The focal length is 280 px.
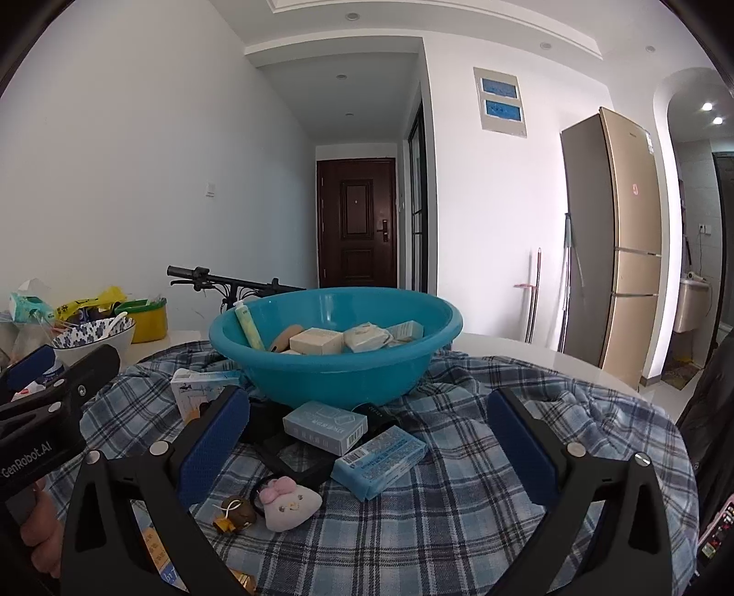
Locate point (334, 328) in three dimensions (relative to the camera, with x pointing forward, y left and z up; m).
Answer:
(0.526, 0.059, -0.041)

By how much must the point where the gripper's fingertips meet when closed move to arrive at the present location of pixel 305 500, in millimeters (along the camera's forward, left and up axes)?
(33, 44, -102)

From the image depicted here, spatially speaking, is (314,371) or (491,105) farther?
(491,105)

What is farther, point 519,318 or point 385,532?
point 519,318

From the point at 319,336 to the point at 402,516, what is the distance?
0.272 meters

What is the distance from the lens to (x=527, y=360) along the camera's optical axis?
434mm

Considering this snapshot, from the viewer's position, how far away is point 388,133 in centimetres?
344.3

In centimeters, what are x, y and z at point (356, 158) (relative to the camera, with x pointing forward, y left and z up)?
(392.0, 13.9, 227.1)

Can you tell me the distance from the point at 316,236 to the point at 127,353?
396.1 centimetres

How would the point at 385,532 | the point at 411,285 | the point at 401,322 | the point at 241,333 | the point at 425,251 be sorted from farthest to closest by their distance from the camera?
1. the point at 411,285
2. the point at 425,251
3. the point at 401,322
4. the point at 241,333
5. the point at 385,532

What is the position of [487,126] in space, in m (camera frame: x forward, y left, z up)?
(1.357, -0.748, 1.105)

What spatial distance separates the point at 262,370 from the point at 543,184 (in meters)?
1.888

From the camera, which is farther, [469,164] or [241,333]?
[469,164]

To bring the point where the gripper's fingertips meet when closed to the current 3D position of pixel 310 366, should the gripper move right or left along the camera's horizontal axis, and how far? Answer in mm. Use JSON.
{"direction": "left", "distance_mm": 47}

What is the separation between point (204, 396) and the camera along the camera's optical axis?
0.270 meters

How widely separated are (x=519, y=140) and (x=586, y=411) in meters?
1.788

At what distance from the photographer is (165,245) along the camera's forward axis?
0.986m

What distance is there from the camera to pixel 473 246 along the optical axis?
154.9cm

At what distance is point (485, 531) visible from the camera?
0.140 m

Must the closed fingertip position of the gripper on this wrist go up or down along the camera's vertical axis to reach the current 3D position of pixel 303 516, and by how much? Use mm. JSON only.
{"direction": "down", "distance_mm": 111}

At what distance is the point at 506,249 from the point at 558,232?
1.393 ft

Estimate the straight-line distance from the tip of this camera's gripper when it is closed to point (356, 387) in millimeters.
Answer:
151

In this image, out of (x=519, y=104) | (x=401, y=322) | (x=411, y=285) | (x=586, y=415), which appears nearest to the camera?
(x=586, y=415)

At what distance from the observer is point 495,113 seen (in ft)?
4.347

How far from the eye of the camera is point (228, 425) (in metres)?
0.086

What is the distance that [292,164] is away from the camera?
2.780 metres

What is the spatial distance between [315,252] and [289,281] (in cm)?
139.0
